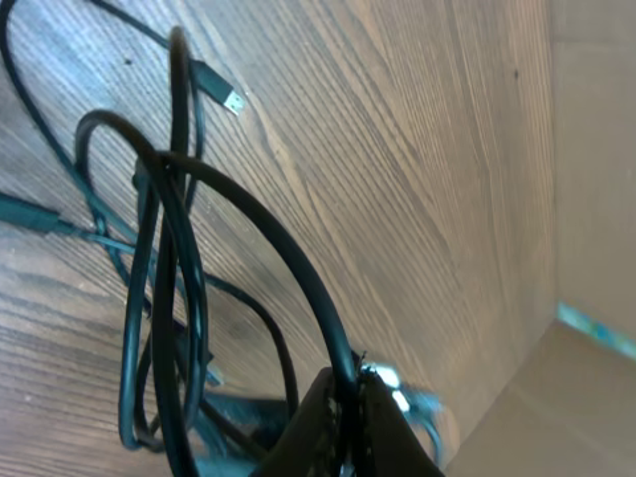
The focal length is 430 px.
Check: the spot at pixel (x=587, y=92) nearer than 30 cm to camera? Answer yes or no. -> no
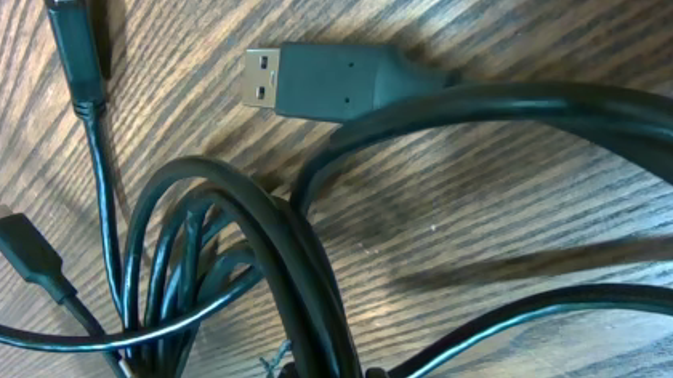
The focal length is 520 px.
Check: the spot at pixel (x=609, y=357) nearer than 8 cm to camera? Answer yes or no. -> no
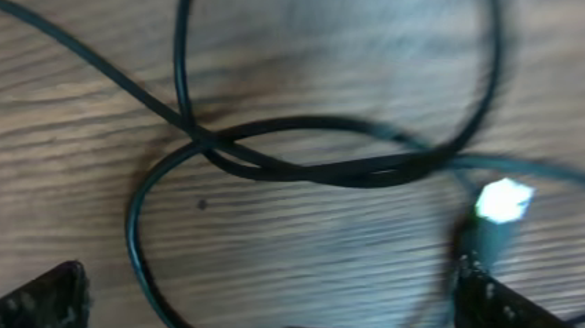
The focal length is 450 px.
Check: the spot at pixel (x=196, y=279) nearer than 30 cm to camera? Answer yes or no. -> yes
